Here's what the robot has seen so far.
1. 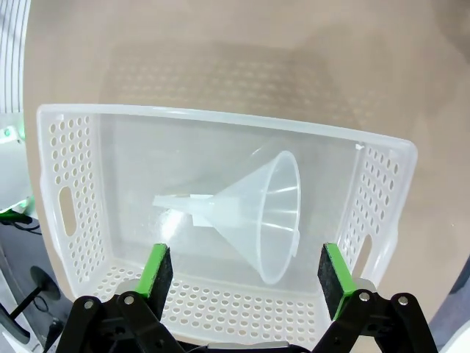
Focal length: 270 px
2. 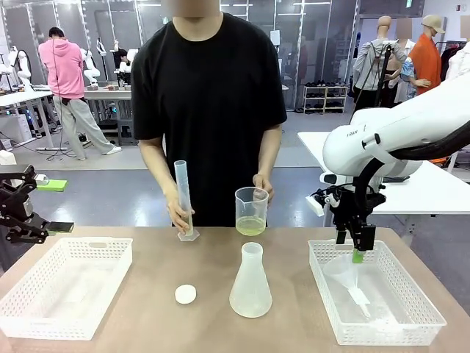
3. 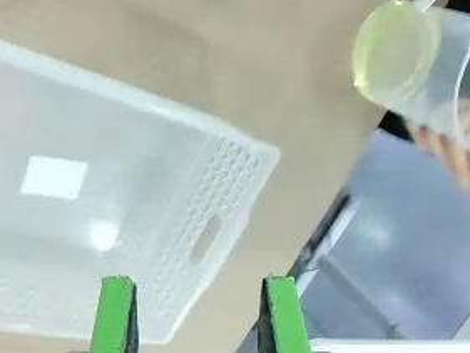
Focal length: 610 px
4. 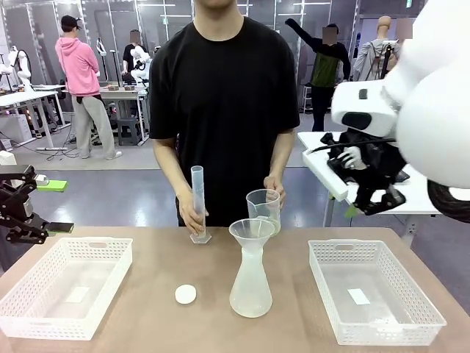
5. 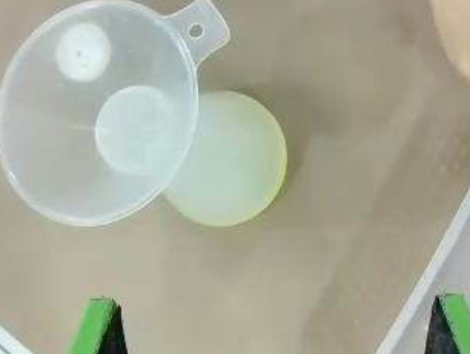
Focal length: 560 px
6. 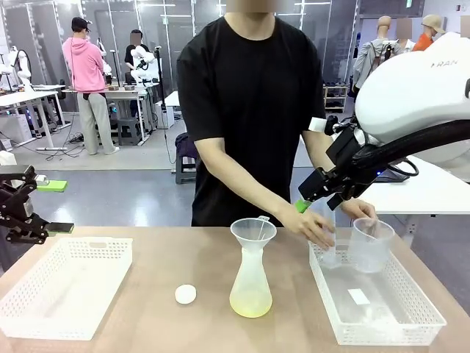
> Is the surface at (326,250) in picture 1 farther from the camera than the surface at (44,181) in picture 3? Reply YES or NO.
NO
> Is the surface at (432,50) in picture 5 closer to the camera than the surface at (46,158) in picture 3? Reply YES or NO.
YES
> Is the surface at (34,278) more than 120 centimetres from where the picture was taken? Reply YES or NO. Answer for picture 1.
YES
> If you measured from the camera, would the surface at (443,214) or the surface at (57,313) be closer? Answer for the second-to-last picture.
the surface at (443,214)
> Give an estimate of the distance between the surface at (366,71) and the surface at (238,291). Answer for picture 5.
19.9 centimetres
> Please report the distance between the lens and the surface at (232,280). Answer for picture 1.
28.8 centimetres
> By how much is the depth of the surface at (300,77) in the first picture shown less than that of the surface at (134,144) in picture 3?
29.5 centimetres
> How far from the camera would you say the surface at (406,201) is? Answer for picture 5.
40.2 centimetres
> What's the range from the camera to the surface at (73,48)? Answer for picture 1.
22.3 centimetres
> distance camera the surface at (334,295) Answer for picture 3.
235.2 centimetres
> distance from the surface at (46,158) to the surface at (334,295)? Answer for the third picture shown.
202.3 centimetres
